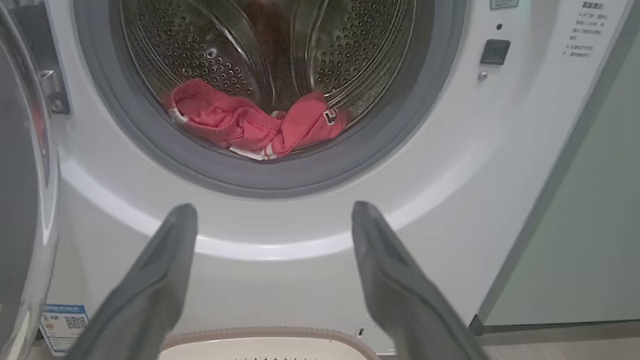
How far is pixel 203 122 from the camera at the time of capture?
0.467m

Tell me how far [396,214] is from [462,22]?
8.44 inches

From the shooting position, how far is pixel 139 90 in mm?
383

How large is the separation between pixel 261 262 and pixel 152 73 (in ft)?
0.820

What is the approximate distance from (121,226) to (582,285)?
64.0 cm

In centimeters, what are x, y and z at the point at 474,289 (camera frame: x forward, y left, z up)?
(54.8, -21.0, -14.9)

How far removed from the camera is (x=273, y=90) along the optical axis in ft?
1.675

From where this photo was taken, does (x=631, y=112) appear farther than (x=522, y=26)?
Yes

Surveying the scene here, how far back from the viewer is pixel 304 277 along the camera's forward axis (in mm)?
495

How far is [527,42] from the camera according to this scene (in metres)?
0.382

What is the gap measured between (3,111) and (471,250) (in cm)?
48.9

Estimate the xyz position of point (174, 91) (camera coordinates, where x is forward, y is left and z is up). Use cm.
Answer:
(45.0, 17.0, 10.4)

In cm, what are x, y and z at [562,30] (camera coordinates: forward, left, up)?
(36.3, -21.3, 13.1)

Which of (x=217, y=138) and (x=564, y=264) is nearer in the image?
(x=217, y=138)

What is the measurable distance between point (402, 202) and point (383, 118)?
0.107 metres

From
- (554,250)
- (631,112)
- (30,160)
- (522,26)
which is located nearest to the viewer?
(30,160)

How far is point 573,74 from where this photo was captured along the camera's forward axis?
0.388 m

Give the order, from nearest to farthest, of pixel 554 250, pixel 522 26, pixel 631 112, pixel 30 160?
pixel 30 160 → pixel 522 26 → pixel 631 112 → pixel 554 250

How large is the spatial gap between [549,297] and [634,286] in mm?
140

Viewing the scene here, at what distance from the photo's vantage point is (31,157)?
0.692 feet

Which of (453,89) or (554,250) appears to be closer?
(453,89)

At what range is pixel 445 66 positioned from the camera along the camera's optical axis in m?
0.388

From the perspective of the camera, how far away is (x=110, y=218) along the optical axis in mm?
413
